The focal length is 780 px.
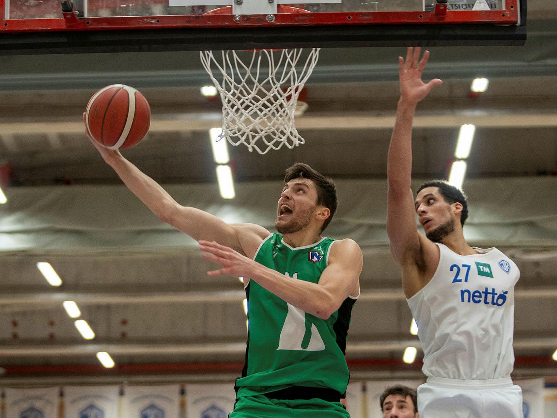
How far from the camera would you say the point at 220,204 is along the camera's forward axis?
35.6ft

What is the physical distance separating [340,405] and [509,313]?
1.14 metres

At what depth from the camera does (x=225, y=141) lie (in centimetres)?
1053

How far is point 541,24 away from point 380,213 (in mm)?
3598

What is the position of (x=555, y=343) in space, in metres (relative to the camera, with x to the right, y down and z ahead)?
(5.61, 2.73, 15.79)

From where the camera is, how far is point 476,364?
4100 millimetres

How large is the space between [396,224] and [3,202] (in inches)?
325

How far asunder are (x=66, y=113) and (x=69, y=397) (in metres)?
9.04

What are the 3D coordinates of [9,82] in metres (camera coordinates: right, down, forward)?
(-2.79, -1.31, 8.09)

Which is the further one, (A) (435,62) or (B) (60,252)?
(B) (60,252)

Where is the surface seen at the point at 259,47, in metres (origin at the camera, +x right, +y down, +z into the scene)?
(-0.10, -0.89, 4.33)

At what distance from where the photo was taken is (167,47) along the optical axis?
430 cm

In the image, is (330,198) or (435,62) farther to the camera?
(435,62)

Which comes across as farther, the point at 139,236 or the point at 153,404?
the point at 153,404

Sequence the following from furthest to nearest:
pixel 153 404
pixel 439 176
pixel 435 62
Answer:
1. pixel 153 404
2. pixel 439 176
3. pixel 435 62

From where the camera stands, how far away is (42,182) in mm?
12890

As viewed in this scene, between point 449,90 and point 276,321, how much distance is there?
7.11 meters

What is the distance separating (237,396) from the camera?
3.87 metres

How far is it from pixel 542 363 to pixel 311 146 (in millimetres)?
8553

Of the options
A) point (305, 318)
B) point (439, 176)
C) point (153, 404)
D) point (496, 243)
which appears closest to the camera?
point (305, 318)

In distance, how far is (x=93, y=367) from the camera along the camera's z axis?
18.0m

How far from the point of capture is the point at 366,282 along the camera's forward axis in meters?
14.3

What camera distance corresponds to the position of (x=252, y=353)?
152 inches
